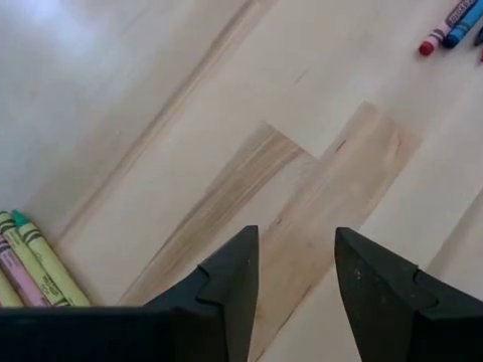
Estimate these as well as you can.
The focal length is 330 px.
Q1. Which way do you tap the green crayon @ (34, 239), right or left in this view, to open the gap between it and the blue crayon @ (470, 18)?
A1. Left.

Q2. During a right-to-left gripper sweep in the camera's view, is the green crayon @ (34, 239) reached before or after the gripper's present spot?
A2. After.

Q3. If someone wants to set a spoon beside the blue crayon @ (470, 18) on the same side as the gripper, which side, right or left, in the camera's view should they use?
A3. Left.

